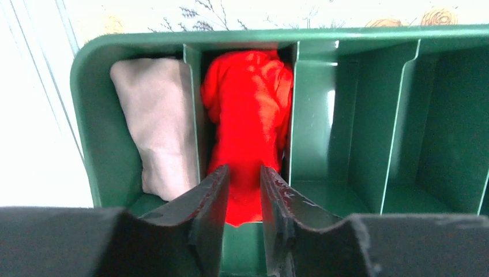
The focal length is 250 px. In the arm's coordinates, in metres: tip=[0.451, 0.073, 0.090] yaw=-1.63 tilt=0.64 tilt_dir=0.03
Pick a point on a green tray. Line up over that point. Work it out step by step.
Green tray: at (387, 154)
Going straight down, the gripper lands at: (242, 172)
Error right in the picture ≈ 0.092 m
Error up in the picture ≈ 0.008 m
Picture right, in the arm's axes = (cos(yaw), sin(yaw)) = (cos(-1.63), sin(-1.63)) = (-0.059, -0.998)
Picture up, in the arm's axes = (-sin(yaw), cos(yaw)) = (0.998, -0.059)
Move = error right × picture right + error up × picture up = 0.092 × (-0.059, -0.998) + 0.008 × (0.998, -0.059) = (0.003, -0.092) m
New position = tip + move = (0.451, 0.073) + (0.003, -0.092) = (0.454, -0.019) m
Distance to move = √(0.003² + (-0.092)²) = 0.092 m
Already lined up (within 0.02 m)? 0.092 ≥ 0.02, so no
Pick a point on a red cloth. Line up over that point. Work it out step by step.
Red cloth: at (247, 86)
Going straight down, the gripper lands at: (242, 172)
Error right in the picture ≈ 0.002 m
Error up in the picture ≈ 0.051 m
Picture right, in the arm's axes = (cos(yaw), sin(yaw)) = (cos(-1.63), sin(-1.63)) = (-0.059, -0.998)
Picture up, in the arm's axes = (-sin(yaw), cos(yaw)) = (0.998, -0.059)
Move = error right × picture right + error up × picture up = 0.002 × (-0.059, -0.998) + 0.051 × (0.998, -0.059) = (0.051, -0.005) m
New position = tip + move = (0.451, 0.073) + (0.051, -0.005) = (0.502, 0.068) m
Distance to move = √(0.051² + (-0.005)²) = 0.051 m
Already lined up (within 0.02 m)? 0.051 ≥ 0.02, so no
